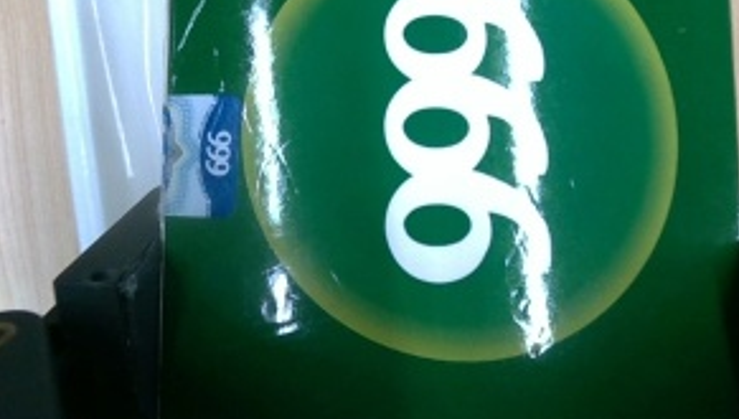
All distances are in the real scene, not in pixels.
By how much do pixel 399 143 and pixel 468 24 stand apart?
0.73 inches

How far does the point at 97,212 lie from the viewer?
0.267 m

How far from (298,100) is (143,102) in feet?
0.738

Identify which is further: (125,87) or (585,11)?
(125,87)

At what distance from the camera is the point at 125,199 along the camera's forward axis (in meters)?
0.269

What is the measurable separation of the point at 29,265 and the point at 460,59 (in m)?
0.259

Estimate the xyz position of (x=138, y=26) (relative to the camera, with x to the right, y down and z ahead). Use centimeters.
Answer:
(-11.4, -9.0, 27.0)

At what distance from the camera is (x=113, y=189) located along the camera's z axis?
0.881 feet

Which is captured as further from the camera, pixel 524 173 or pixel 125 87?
pixel 125 87

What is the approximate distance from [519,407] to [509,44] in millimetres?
48

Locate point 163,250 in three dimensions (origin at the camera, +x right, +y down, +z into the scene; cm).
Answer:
(-2.7, 0.5, 7.5)

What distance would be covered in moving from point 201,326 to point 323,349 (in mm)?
16

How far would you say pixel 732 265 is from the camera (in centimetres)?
7.4

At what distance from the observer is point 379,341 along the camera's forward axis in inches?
2.90

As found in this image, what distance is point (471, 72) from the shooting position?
0.073m

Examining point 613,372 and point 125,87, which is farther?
point 125,87

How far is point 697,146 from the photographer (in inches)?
2.87

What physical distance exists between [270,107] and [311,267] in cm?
2.2

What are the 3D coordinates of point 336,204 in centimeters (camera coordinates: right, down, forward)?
(-0.4, -0.1, 7.3)

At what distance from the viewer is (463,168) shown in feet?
0.239

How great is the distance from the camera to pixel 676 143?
73 mm
